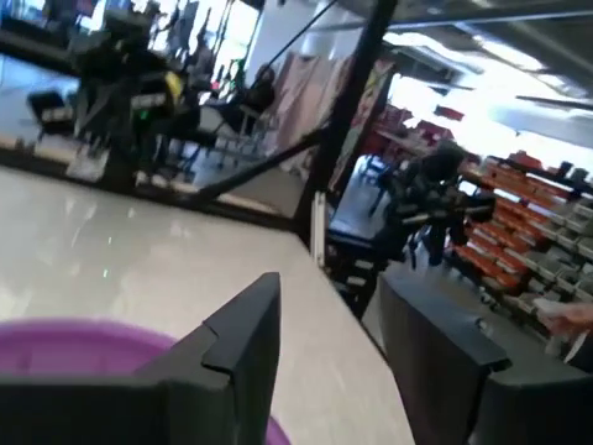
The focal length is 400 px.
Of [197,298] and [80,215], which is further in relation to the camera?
[80,215]

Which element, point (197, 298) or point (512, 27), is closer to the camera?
point (197, 298)

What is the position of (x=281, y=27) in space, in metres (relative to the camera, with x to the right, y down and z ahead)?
(-0.179, -2.222, 4.576)

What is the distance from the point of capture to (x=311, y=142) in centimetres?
78.1

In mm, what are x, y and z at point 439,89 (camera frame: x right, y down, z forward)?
(1775, -1654, 5004)

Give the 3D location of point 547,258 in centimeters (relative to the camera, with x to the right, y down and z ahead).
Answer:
(174.1, 25.3, 277.0)

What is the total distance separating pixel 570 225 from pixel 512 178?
0.63 m

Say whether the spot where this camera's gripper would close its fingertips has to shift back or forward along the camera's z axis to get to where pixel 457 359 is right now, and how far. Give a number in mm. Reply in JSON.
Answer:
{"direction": "back", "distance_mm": 46}

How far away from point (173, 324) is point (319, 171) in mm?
467

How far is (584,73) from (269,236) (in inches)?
184.38

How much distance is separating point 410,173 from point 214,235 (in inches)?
14.79

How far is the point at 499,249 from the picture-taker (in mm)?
3046

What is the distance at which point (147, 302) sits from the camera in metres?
0.44

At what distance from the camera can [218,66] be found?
4.08 meters

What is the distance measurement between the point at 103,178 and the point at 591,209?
3.12 m

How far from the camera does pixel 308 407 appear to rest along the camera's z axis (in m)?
0.37

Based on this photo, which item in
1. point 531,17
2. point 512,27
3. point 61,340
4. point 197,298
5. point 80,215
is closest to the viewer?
point 61,340

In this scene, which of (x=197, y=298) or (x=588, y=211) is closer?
(x=197, y=298)

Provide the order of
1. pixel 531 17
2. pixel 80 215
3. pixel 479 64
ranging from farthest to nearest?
pixel 479 64 → pixel 531 17 → pixel 80 215

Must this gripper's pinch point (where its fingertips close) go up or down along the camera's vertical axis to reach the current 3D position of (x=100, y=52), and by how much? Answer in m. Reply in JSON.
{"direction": "up", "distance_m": 0.239}

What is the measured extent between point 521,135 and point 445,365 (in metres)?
5.06

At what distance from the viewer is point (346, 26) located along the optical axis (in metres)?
4.71

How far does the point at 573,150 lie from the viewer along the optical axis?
396.3cm

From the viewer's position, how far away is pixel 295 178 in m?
0.84

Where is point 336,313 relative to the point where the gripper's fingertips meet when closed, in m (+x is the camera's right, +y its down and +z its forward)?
(0.047, 0.106, 0.449)

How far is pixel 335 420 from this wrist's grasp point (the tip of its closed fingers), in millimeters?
306

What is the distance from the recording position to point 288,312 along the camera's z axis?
0.52 metres
